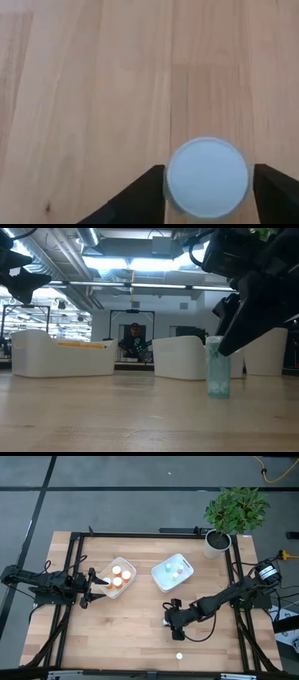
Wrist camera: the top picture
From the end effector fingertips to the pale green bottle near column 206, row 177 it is two centimetres.
